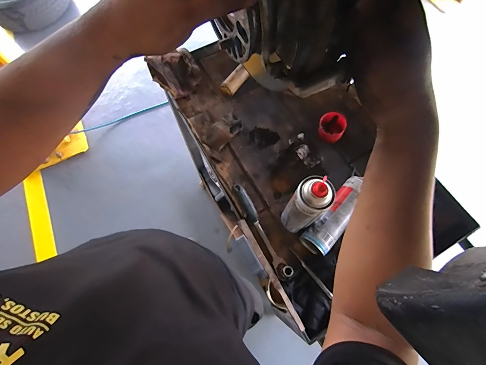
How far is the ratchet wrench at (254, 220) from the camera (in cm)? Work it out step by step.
Opposite edges: (233, 185), (289, 278)
Real size across the line of sight ≈ 24.5 cm
Apparent size = √((289 − 233)² + (278 − 185)²) = 109 px
Focal length ≈ 270 px
Distance from the camera = focal length × real size / apparent size = 270 × 24.5 / 109 = 60.7 cm
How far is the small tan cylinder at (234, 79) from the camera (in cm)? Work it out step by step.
Opposite edges: (245, 68), (223, 92)
Real size across the line of sight ≈ 9.6 cm
Apparent size = √((245 − 223)² + (92 − 68)²) = 33 px
Distance from the camera = focal length × real size / apparent size = 270 × 9.6 / 33 = 78.5 cm
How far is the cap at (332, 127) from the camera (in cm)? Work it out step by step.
Opposite edges: (333, 111), (333, 143)
Real size across the line of sight ≈ 8.3 cm
Apparent size = 143 − 111 = 32 px
Distance from the camera = focal length × real size / apparent size = 270 × 8.3 / 32 = 70.0 cm
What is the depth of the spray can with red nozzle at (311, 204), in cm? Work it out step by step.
Opposite edges: (283, 226), (329, 180)
Real size across the line of sight ≈ 13.1 cm
Apparent size = √((329 − 283)² + (226 − 180)²) = 65 px
Distance from the camera = focal length × real size / apparent size = 270 × 13.1 / 65 = 54.4 cm
